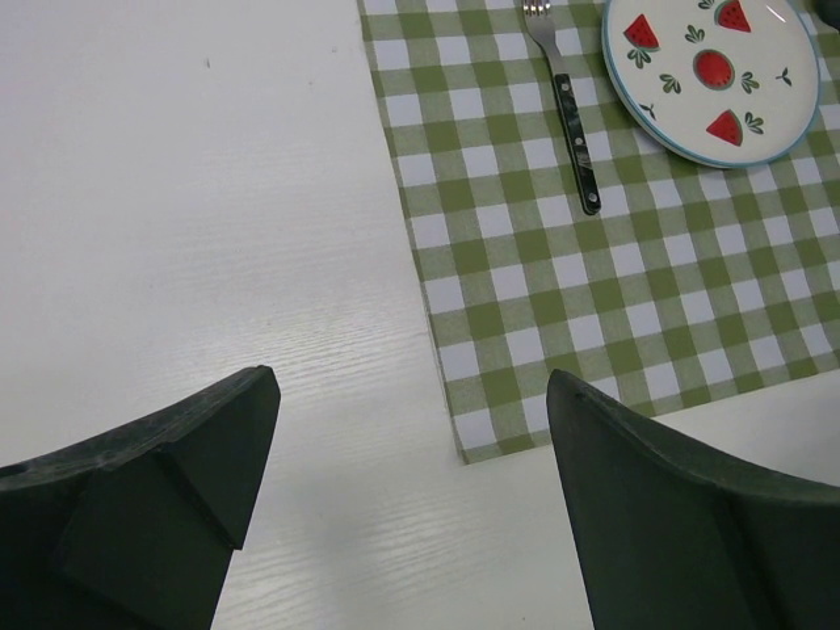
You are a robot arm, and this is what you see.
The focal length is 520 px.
**Question:** If the arm jogs its gripper a bit to the left in the camera image, does that move it toward or away from the black handle at 572,127?
**Answer:** away from

**Question:** If the gripper moved sideways into the black handle at 572,127, which side of the gripper, left or right, would trail behind the contact, as the camera sees it?
**Answer:** left

